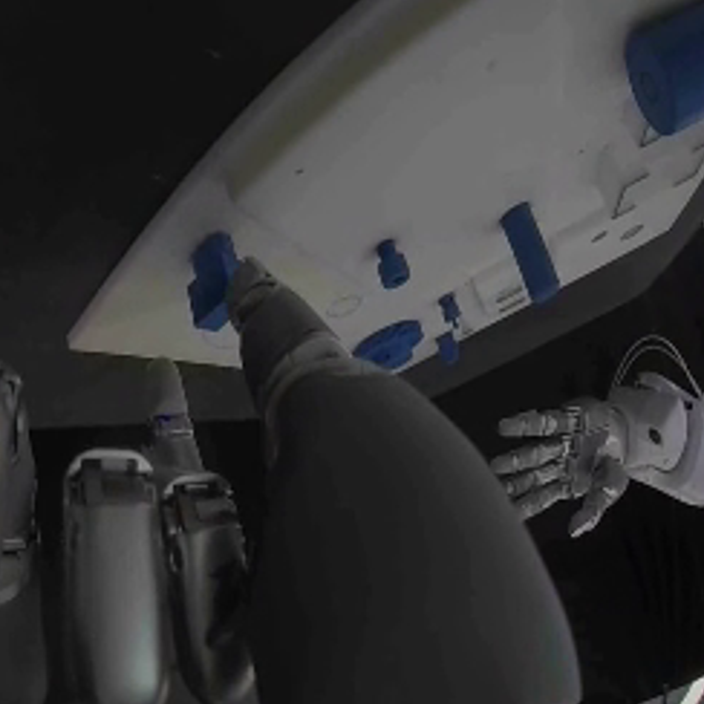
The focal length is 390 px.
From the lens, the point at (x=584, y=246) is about 31.0 cm away.
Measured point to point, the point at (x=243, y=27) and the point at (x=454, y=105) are 7.4 cm apart.
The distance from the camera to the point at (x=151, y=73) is 9.0 cm.
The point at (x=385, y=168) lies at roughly 15.0 cm from the camera.
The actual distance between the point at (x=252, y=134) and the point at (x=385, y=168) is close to 5.6 cm.
